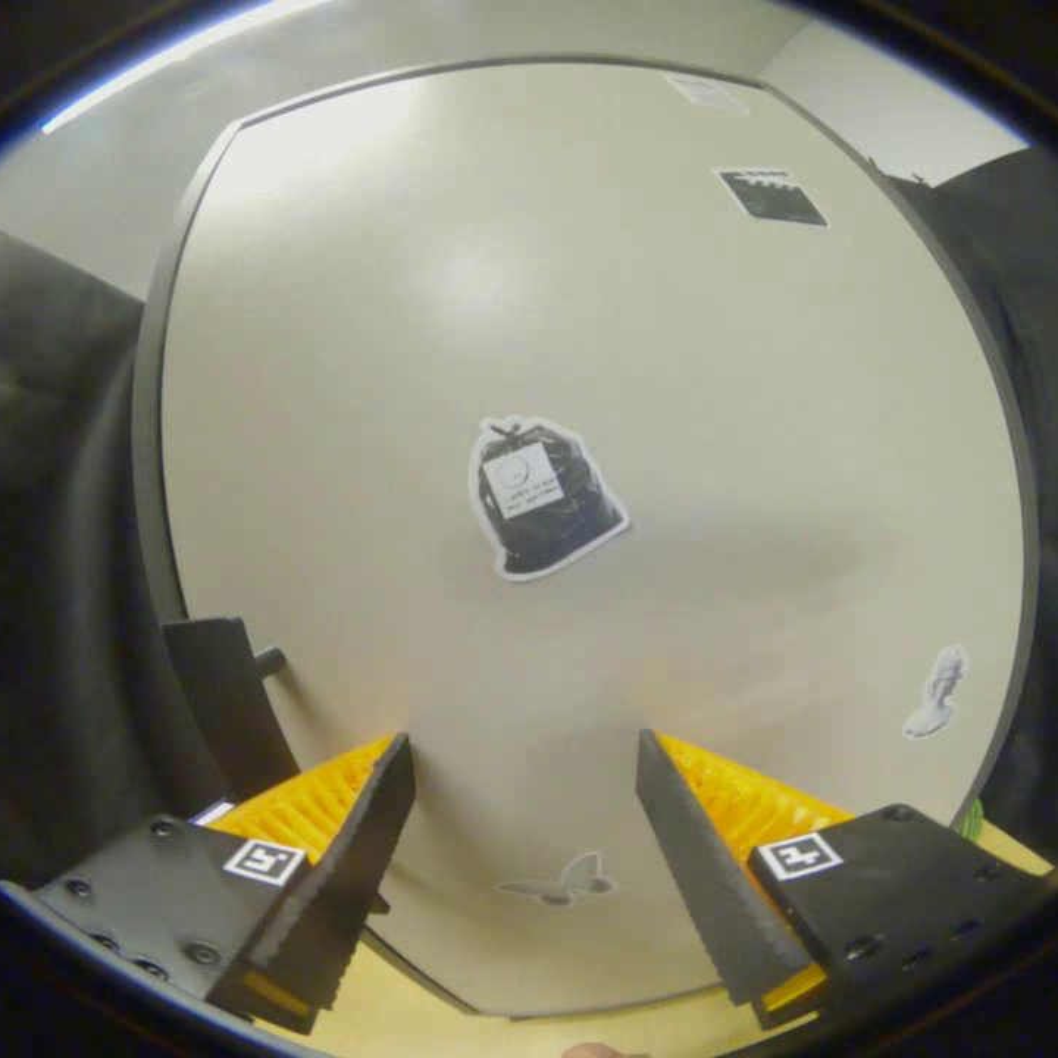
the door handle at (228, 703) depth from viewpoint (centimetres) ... 9.8
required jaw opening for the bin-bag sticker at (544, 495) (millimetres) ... 36
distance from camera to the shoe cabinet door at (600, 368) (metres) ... 0.127
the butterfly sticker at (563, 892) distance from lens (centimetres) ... 13.8
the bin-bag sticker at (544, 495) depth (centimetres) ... 12.9
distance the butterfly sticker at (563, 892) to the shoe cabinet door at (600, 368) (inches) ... 8.3
